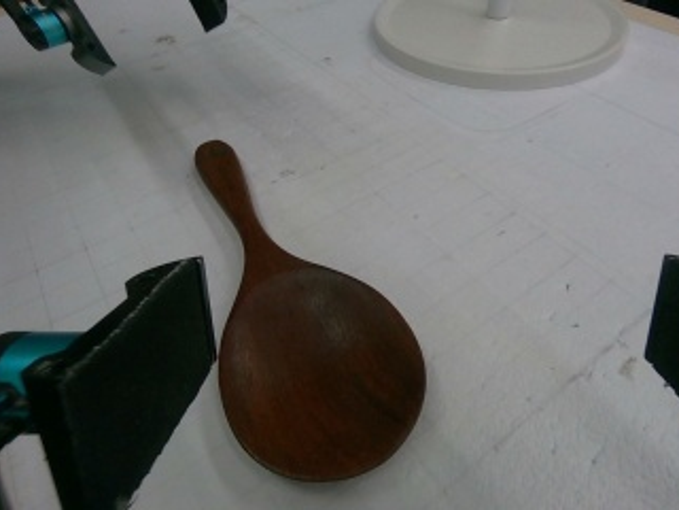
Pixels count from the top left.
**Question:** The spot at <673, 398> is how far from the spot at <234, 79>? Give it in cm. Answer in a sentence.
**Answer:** A string stretched from the spot at <234, 79> to the spot at <673, 398> would measure 34.0 cm.

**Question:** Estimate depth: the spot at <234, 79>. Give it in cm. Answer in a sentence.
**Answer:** The picture puts the spot at <234, 79> at a depth of 35.8 cm.

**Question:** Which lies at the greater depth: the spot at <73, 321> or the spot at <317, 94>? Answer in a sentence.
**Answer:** Of the spot at <73, 321> and the spot at <317, 94>, the camera is farther from the spot at <317, 94>.

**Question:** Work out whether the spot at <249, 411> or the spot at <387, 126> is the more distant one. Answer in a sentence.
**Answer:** When the spot at <249, 411> and the spot at <387, 126> are compared by camera distance, the farther is the spot at <387, 126>.

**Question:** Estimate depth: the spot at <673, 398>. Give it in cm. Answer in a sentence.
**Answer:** The spot at <673, 398> has a depth from the camera of 16.0 cm.

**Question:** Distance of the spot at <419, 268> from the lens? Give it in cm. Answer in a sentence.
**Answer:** The depth of the spot at <419, 268> is 21.4 cm.

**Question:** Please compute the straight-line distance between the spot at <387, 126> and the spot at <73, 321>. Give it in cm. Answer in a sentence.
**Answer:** The 3D distance between the spot at <387, 126> and the spot at <73, 321> comes to 20.3 cm.

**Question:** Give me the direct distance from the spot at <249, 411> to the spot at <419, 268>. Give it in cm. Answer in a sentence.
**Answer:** Between the spot at <249, 411> and the spot at <419, 268>, the distance is 9.8 cm.

